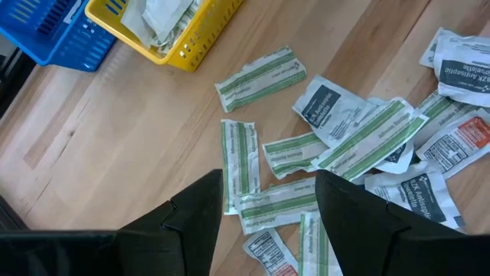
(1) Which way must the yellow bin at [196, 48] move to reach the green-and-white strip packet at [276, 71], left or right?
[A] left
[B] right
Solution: B
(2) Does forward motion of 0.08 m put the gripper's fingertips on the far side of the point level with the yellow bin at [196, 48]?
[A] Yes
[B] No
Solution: B
